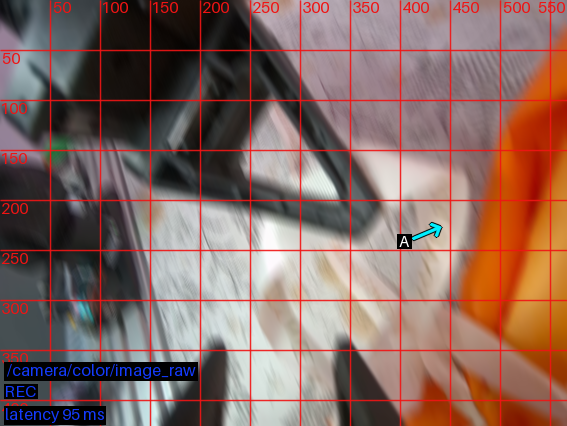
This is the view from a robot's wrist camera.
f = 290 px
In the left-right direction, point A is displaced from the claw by 0.067 metres to the right.
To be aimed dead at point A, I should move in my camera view up.
